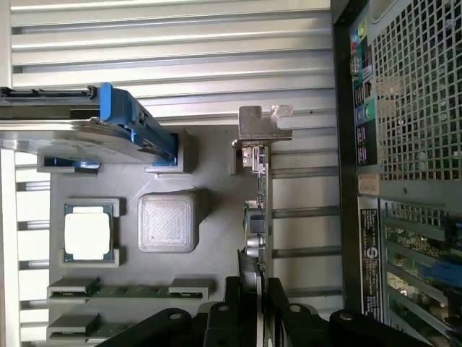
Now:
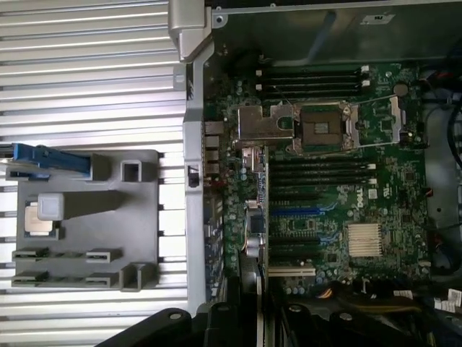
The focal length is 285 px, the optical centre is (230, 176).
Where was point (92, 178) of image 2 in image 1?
[182, 168]
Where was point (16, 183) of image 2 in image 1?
[47, 176]
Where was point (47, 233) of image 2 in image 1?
[101, 257]
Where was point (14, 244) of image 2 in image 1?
[44, 272]
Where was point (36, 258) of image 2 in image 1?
[86, 298]
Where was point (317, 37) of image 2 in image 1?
out of view
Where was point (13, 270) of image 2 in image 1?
[43, 313]
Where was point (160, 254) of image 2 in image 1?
hidden
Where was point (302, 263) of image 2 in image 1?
out of view
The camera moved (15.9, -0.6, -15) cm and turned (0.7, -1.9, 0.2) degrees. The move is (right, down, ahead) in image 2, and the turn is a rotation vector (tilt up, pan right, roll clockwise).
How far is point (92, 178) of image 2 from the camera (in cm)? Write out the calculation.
Match in image 1: (182, 168)
Lens distortion: small
Corrected for the turn = (182, 168) rotated by (-0.7, 1.9, -0.2) degrees = (192, 172)
Parallax in x = 192 - 92 = 100 px
Pixels from centre = 192 - 230 = -38 px
Depth = (focal length · move right - pixels from centre · move ahead) / parallax = (285 · 15.9 - (-38) · (-15)) / 100 = (4531.5 - 570) / 100 = 3961.5 / 100 = 39.6 cm
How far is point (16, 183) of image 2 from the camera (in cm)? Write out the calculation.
Match in image 1: (47, 176)
Lens distortion: small
Corrected for the turn = (47, 176) rotated by (-0.7, 1.9, -0.2) degrees = (60, 180)
Parallax in x = 60 - 16 = 44 px
Pixels from centre = 60 - 230 = -170 px
Depth = (focal length · move right - pixels from centre · move ahead) / parallax = (285 · 15.9 - (-170) · (-15)) / 44 = (4531.5 - 2550) / 44 = 1981.5 / 44 = 45.0 cm
